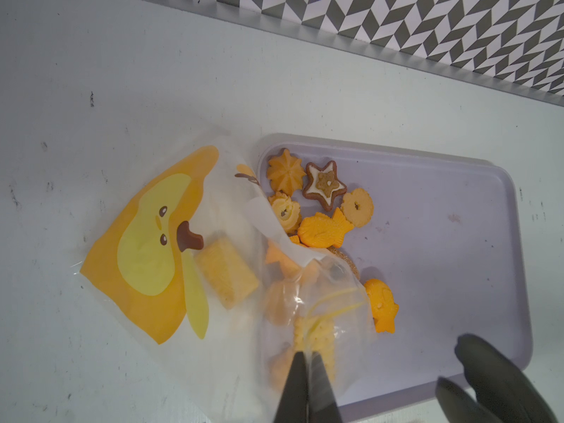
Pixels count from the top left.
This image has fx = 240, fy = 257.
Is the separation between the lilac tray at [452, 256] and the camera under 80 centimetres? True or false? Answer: true
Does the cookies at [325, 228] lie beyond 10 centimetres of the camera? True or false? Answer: true
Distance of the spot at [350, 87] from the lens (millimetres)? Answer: Its depth is about 317 millimetres.
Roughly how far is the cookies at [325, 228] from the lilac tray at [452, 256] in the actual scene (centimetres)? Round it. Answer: Approximately 20 centimetres.
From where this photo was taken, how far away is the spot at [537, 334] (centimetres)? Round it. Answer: Estimated at 33 centimetres.
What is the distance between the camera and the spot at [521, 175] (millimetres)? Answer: I'd say 384 millimetres.
